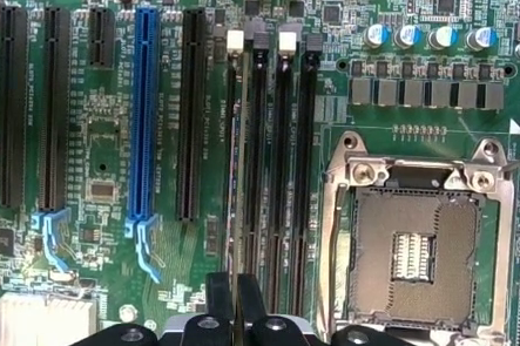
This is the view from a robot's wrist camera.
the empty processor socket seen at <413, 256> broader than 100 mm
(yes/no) no
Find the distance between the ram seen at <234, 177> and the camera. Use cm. about 20.0 cm
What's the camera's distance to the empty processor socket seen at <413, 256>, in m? about 0.193 m
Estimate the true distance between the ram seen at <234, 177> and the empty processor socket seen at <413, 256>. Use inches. about 3.2 in
